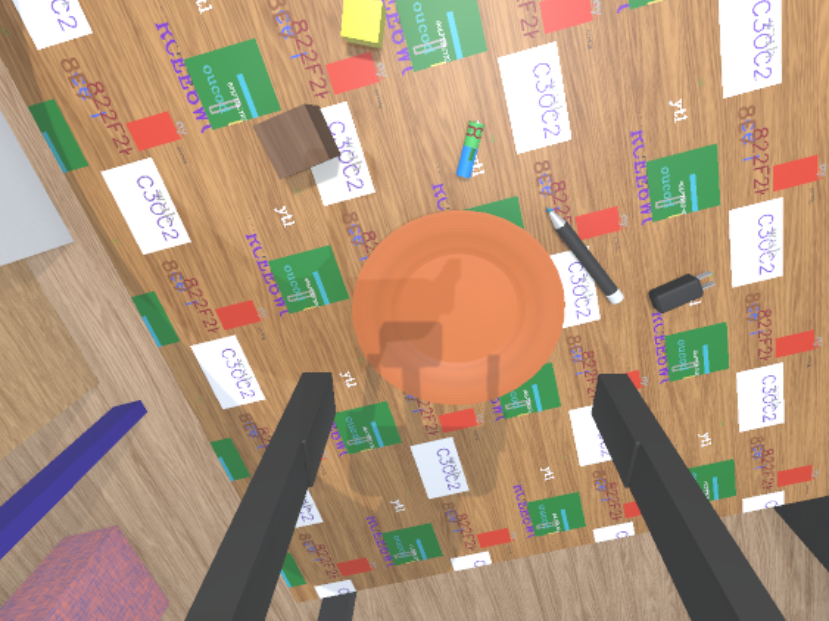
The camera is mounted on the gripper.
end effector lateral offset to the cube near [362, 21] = Left by 2.8 inches.
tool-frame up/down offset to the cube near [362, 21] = Up by 6.0 inches.
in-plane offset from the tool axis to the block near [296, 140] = Left by 5.0 inches / up by 2.4 inches.
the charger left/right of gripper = Right.
